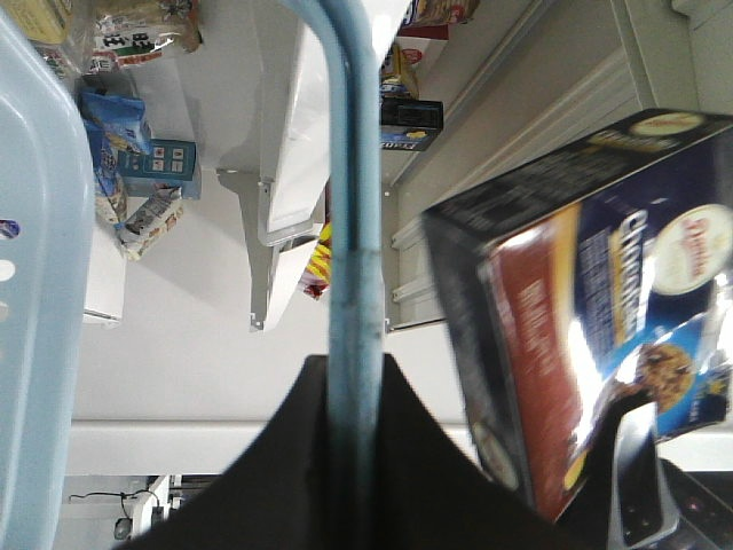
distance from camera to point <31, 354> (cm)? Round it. About 23 cm
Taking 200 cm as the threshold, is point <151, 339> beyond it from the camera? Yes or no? No
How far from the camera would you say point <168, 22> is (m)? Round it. About 0.66 m
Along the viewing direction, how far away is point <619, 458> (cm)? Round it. About 28 cm
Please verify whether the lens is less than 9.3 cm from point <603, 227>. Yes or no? No
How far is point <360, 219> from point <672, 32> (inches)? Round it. About 18 in
